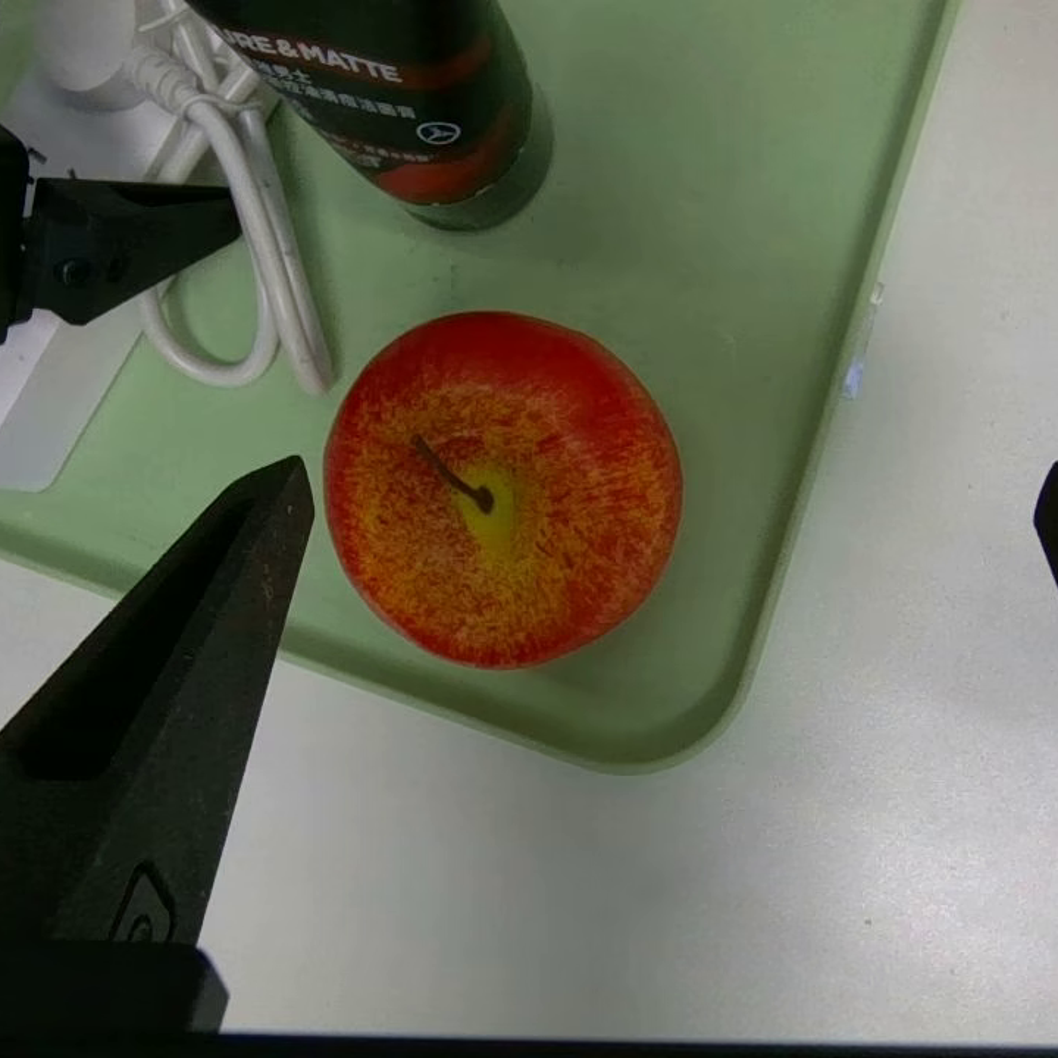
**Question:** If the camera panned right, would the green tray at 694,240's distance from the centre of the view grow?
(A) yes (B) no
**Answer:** (B)

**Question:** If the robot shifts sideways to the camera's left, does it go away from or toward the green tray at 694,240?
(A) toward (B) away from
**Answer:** (B)

